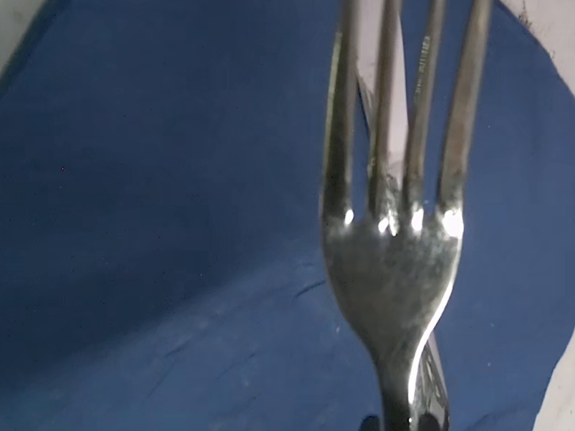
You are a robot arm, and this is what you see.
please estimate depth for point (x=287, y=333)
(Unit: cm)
13.8

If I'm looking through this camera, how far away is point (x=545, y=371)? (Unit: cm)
18.7

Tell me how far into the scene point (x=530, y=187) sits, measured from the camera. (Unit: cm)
16.2

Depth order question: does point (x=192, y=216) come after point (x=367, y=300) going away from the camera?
Yep

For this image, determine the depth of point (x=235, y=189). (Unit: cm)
12.3

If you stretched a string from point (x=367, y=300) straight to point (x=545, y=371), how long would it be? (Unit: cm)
14.8

